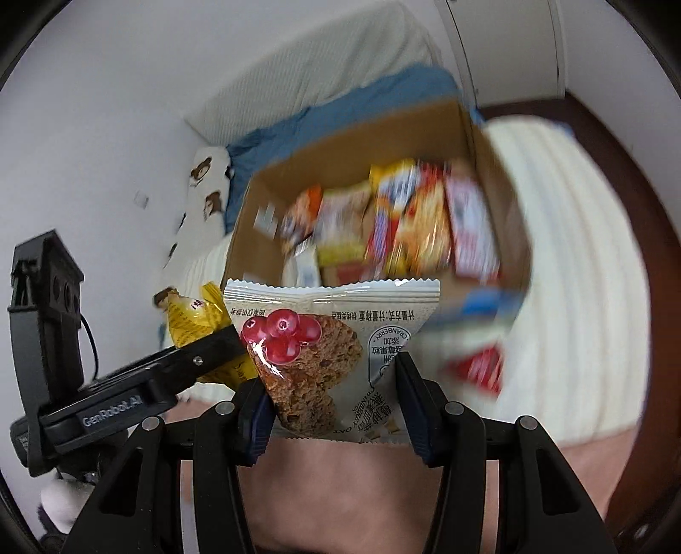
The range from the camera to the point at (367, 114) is 101.7 cm.
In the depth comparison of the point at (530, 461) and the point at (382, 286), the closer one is the point at (530, 461).
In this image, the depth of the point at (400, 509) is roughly 22.5 cm.
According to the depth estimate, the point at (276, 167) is 36.6 cm from the camera.
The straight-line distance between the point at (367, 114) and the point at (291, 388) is 124.9 cm.
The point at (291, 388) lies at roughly 8.8 cm from the camera.
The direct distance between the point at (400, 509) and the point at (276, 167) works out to 50.1 cm.
